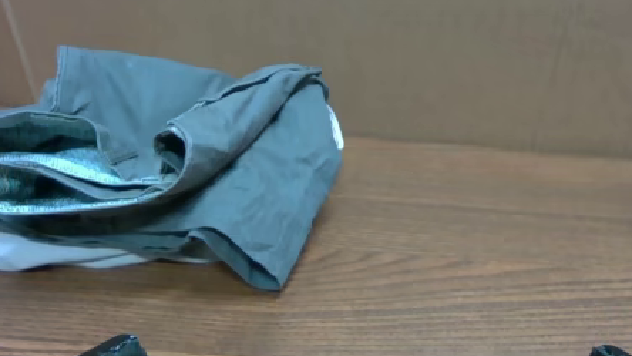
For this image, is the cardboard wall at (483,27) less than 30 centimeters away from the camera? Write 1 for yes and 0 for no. 0
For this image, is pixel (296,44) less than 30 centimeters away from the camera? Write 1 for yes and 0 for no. 0
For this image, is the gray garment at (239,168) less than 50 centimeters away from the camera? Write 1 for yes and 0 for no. 1
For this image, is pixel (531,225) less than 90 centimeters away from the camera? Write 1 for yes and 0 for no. 1
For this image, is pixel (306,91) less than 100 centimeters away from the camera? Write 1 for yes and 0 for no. 1
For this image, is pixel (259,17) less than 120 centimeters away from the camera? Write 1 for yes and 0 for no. 1
